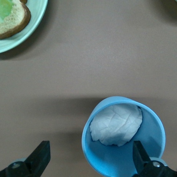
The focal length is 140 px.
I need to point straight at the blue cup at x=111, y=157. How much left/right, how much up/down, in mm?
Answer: right by 23 and down by 20
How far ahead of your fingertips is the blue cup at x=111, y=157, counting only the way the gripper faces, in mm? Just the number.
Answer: 6
